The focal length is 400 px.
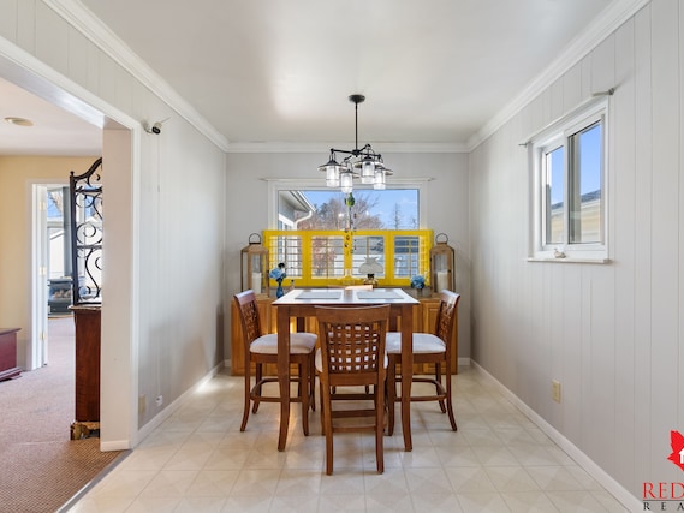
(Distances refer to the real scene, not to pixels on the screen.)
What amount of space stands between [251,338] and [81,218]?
3.68 meters

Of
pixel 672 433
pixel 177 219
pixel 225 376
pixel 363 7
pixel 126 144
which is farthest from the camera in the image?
pixel 225 376

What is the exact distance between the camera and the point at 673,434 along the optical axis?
1.62 metres

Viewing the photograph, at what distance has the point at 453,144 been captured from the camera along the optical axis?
4407 millimetres

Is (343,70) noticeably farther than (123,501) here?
Yes

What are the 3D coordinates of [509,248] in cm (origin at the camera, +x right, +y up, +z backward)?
(144, 7, -337)

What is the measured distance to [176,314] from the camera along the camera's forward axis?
324 cm

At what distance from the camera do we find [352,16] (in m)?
2.08

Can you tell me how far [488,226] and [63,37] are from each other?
11.3ft

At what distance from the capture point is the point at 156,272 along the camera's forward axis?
2.90 m

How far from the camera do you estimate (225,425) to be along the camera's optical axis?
2.92 meters

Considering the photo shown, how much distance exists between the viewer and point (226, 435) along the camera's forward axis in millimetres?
2762

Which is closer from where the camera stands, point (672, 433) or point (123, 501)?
point (672, 433)

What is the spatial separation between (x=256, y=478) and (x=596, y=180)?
258 centimetres

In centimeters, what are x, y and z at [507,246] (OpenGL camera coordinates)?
(144, 8, -339)

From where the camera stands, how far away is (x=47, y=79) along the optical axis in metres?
1.87

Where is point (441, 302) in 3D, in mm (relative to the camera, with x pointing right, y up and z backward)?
(785, -358, -3097)

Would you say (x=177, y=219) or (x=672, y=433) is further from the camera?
(x=177, y=219)

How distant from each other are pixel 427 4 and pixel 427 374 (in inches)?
128

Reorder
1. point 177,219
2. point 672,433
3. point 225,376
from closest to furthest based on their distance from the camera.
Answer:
point 672,433
point 177,219
point 225,376

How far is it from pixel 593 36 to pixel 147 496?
3.40 metres

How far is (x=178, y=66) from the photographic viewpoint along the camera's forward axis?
8.79ft

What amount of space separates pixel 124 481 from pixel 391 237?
10.5ft
